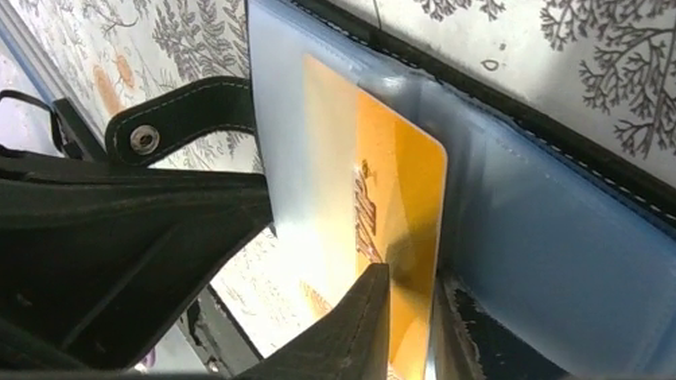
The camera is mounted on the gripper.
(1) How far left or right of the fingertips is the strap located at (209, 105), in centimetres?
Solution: 6.7 cm left, approximately.
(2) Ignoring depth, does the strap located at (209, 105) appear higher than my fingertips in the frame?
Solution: Yes.
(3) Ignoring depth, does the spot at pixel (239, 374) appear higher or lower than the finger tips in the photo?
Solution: In the photo, the spot at pixel (239, 374) appears lower than the finger tips.
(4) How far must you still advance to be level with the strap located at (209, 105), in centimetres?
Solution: 6.7 cm more.
